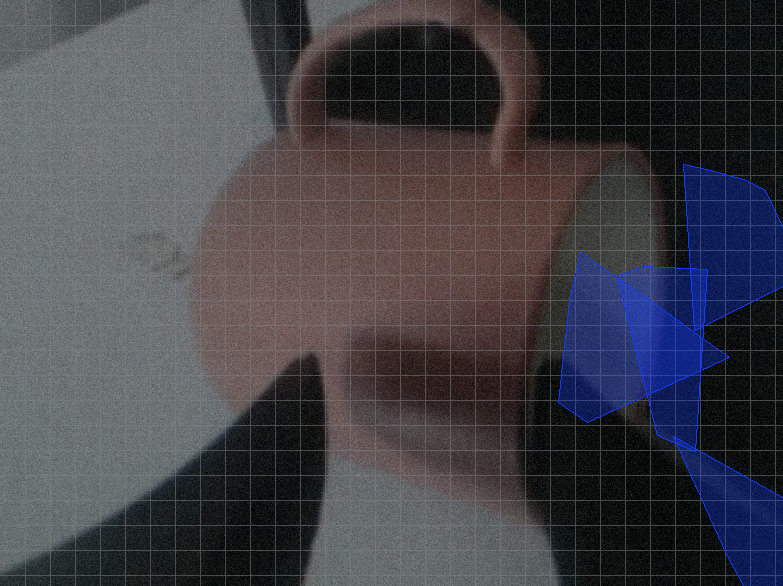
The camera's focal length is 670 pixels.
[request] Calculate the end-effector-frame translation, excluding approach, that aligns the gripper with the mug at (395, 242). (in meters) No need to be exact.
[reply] Shift it 0.01m to the left and 0.02m up.
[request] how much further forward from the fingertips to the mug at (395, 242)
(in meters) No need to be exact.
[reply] Estimated 0.02m.
